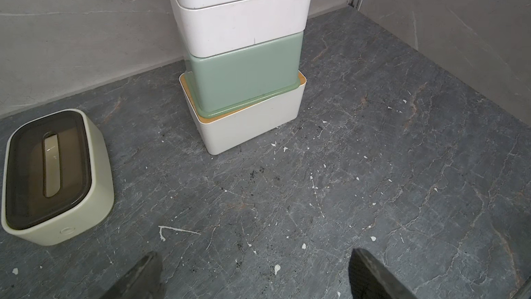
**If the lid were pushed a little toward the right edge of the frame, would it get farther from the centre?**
no

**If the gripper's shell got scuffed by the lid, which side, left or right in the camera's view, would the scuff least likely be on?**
right

